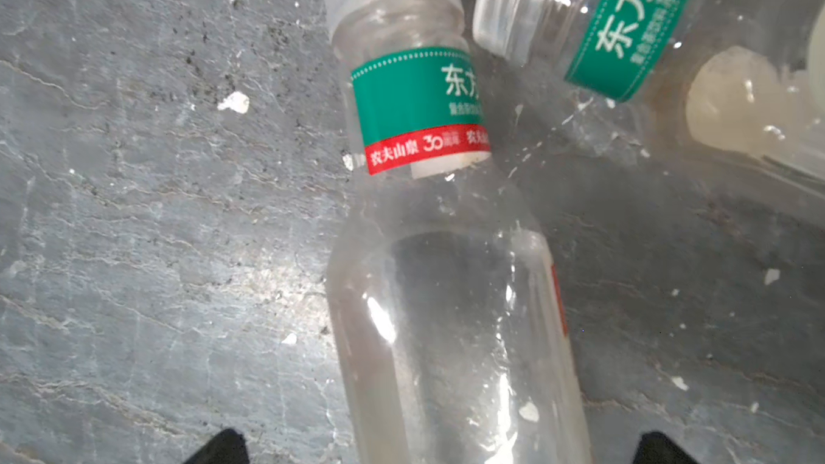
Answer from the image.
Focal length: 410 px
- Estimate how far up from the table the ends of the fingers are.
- 6.5cm
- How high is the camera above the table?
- 15.4cm
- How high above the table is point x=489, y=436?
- 5.9cm
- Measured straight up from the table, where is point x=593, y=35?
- 4.4cm
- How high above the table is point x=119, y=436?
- 0.0cm
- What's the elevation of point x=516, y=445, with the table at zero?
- 5.9cm
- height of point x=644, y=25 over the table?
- 4.8cm
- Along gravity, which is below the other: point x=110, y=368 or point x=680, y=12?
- point x=110, y=368
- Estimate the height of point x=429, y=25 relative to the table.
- 4.3cm
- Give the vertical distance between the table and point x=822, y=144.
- 5.5cm
